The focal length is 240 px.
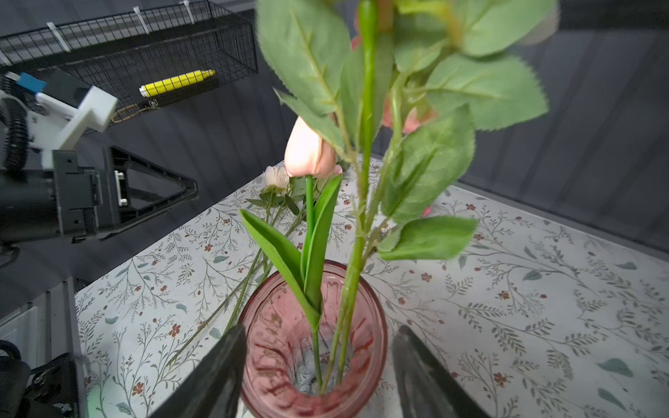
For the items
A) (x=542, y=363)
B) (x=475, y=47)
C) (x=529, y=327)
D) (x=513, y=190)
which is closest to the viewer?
(x=475, y=47)

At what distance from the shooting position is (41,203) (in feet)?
0.548

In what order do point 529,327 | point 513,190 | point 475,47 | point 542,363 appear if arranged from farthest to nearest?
1. point 513,190
2. point 529,327
3. point 542,363
4. point 475,47

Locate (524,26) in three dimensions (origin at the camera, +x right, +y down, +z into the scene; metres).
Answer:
(0.054, -0.049, 0.070)

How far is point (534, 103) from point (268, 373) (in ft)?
0.597

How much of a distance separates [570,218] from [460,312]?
1.032 ft

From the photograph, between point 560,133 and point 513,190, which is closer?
point 560,133

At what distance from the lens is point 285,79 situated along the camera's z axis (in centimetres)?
9.3

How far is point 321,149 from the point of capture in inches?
5.55

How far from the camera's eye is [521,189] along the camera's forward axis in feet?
1.672

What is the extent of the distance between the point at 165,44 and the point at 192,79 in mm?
152

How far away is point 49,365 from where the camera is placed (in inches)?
13.66

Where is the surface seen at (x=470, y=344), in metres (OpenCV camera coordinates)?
(0.180, 0.170, 0.333)

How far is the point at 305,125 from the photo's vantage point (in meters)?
0.145

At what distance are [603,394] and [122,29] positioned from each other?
2.759 ft

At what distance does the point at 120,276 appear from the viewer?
473 millimetres

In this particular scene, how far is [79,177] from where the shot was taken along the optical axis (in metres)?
0.174

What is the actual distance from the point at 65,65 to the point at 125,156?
0.365 m

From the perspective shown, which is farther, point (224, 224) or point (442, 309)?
point (224, 224)

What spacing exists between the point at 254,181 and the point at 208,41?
1.052ft

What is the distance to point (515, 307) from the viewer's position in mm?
360

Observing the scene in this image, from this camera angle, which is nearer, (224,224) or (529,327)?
(529,327)

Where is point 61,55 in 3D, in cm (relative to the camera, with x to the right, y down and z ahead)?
(-44.6, -23.5, 35.3)
